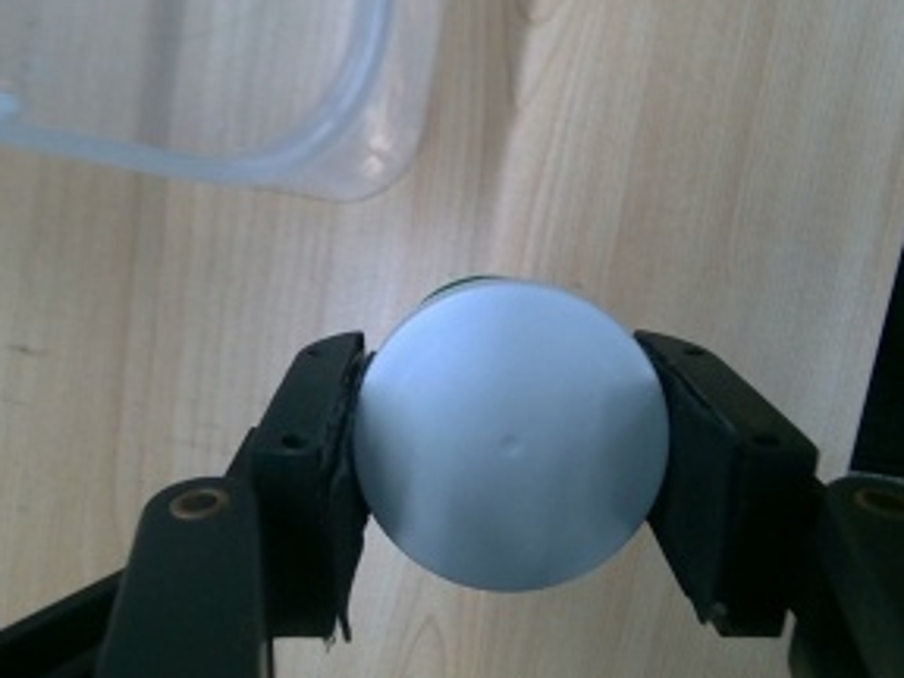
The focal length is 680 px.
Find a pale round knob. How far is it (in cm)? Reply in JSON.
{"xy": [513, 409], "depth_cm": 8.5}
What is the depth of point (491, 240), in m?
0.229
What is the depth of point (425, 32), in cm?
22.4
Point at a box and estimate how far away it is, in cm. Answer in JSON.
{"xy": [230, 76], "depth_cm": 23.4}
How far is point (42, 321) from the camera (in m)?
0.255
